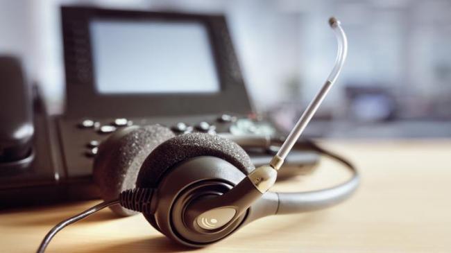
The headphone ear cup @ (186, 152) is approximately 5 cm in width.
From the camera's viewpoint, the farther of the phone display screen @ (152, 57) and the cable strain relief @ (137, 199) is the phone display screen.
